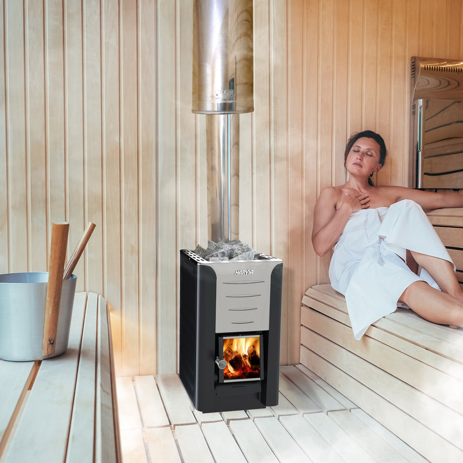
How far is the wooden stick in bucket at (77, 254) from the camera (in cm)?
110.0
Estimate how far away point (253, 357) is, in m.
1.820
